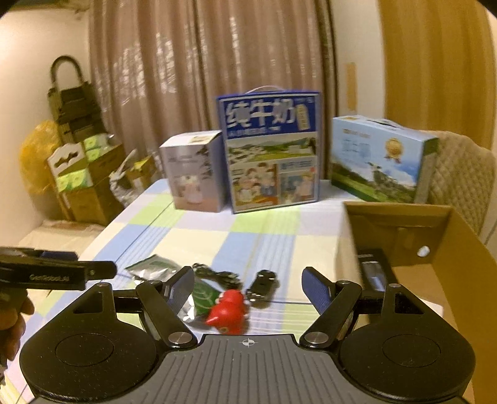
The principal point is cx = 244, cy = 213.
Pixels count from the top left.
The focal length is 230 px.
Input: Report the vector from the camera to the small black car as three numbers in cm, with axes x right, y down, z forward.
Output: [1.8, 11.4, 34.1]
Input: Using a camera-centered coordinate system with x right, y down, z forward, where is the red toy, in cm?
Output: [-2.5, 13.0, 28.5]
